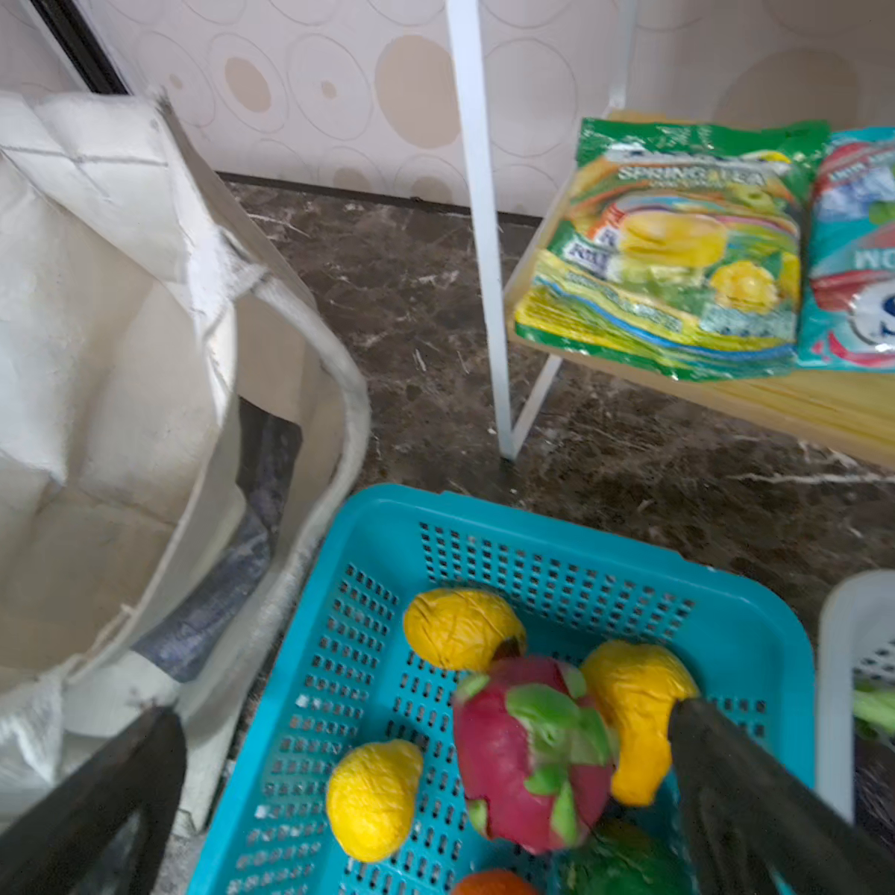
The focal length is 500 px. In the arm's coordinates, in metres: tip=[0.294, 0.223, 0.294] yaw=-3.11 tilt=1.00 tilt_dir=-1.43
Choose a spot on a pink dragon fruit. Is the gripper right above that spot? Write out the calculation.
Pink dragon fruit: at (532, 752)
Spot straight below the gripper: (482, 741)
Offset right in the image: about 0.022 m
Offset up in the image: about -0.004 m
Image right, in the arm's axes = (cos(yaw), sin(yaw)) = (cos(-3.11), sin(-3.11)) = (-1.000, -0.032)
Image up, in the arm's axes = (-sin(yaw), cos(yaw)) = (0.032, -1.000)
Move = offset right * image right + offset up * image up = 0.022 * (-1.000, -0.032) + (-0.004) * (0.032, -1.000) = (-0.022, 0.003) m
Target = tip + move = (0.294, 0.223) + (-0.022, 0.003) = (0.272, 0.226) m
Length of the move = sqrt((-0.022)^2 + 0.003^2) = 0.022 m
Lined up (within 0.02 m)? 0.022 >= 0.02, so no
